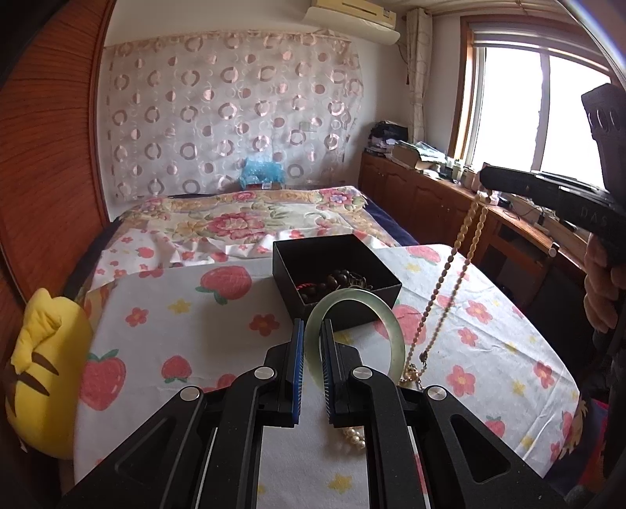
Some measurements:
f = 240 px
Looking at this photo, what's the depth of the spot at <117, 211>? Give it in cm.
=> 161.0 cm
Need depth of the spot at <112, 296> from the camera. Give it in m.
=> 0.269 m
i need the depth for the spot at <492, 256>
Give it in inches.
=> 47.6 in
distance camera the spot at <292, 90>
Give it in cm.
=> 162.6 cm
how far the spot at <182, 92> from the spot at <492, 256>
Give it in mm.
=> 2524 mm
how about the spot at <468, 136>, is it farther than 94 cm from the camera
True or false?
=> true
